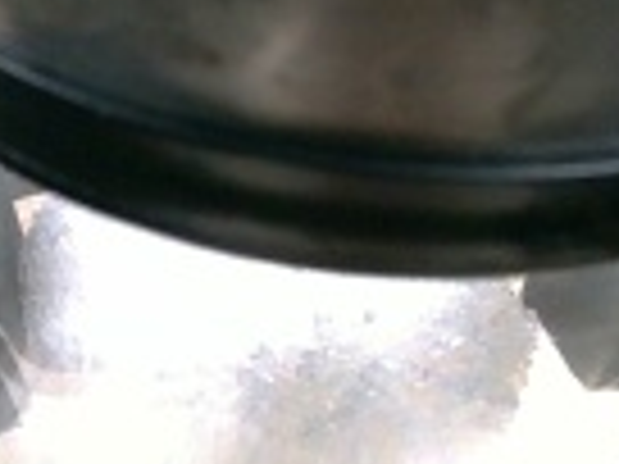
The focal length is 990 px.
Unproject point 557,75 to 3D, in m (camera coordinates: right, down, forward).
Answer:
(0.011, -0.007, 0.046)

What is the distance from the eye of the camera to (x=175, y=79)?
0.152 feet

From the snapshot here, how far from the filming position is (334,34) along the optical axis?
44 millimetres

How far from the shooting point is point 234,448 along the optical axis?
65 millimetres

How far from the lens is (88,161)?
0.050m

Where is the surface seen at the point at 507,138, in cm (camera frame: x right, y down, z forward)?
(0.9, -0.5, 4.8)

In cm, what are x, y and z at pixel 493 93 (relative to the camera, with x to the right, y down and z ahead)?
(0.8, -0.6, 4.6)

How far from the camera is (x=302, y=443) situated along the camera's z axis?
0.210ft

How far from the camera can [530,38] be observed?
0.044 m

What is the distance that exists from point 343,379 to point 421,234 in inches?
0.52

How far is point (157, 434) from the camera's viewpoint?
6.5 cm

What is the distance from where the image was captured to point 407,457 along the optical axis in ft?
0.216

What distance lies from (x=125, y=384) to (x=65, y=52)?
0.079 feet

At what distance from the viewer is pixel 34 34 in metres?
0.047

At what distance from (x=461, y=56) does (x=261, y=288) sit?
0.058 ft

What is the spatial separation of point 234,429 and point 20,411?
17mm
